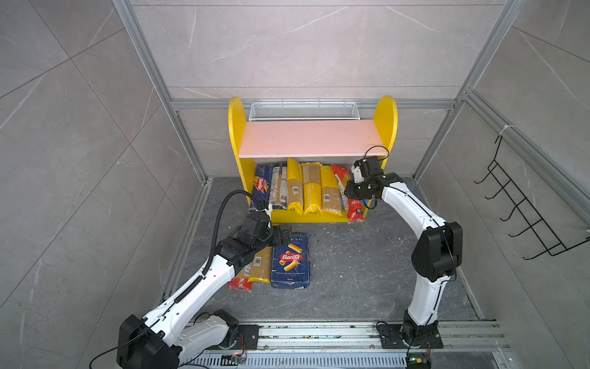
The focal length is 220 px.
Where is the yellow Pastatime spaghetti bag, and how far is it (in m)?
(312, 172), 1.023 m
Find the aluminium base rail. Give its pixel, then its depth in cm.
(279, 340), 76.0 cm
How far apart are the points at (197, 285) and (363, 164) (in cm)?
58.6
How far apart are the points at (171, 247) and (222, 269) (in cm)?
62.1
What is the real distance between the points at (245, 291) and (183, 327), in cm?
41.4
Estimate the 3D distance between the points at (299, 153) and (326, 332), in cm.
61.2
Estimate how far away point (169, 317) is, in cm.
41.4
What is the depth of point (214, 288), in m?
0.49
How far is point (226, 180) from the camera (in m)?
1.21
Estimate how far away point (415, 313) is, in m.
0.64
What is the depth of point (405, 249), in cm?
96.3
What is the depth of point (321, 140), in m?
0.79
